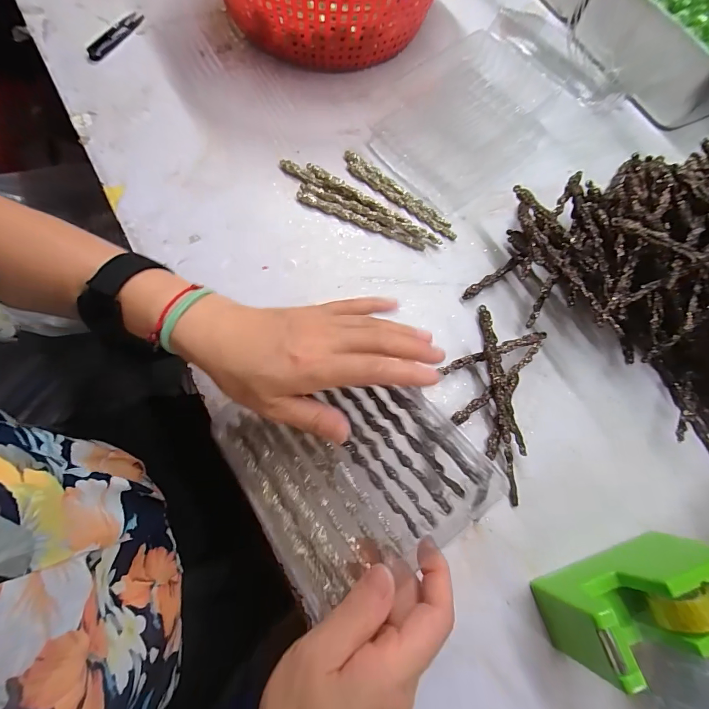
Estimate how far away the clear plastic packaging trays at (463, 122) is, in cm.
45.3
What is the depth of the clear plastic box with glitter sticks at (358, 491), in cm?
27.0
